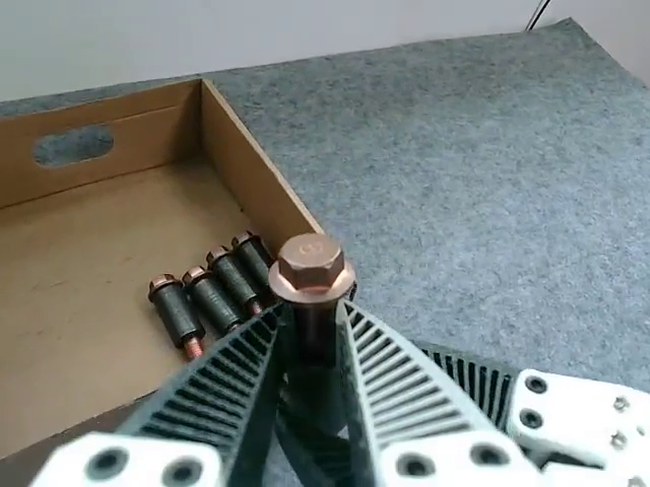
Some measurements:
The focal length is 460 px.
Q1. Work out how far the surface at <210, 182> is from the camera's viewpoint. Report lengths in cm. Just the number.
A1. 34.5

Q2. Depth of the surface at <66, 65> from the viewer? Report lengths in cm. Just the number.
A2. 37.2

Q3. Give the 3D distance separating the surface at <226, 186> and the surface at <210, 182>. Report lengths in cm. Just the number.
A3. 1.3

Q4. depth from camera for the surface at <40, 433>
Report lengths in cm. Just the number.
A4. 22.6

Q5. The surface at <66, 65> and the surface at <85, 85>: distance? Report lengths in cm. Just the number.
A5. 2.3

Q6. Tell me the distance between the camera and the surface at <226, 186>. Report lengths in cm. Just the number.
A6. 34.4

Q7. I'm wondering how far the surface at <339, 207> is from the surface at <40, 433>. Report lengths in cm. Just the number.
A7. 22.8

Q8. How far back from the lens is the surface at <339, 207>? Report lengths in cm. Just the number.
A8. 34.6

